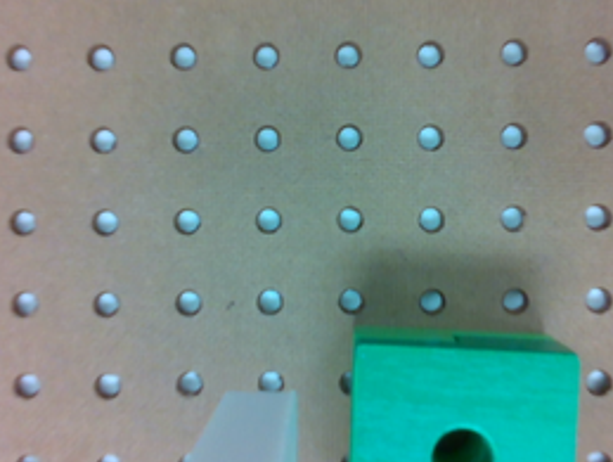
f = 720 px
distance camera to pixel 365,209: 0.216 meters
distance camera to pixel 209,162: 0.217 meters
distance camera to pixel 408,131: 0.214 meters
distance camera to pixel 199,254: 0.219 meters
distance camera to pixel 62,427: 0.223 meters
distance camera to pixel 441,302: 0.219 meters
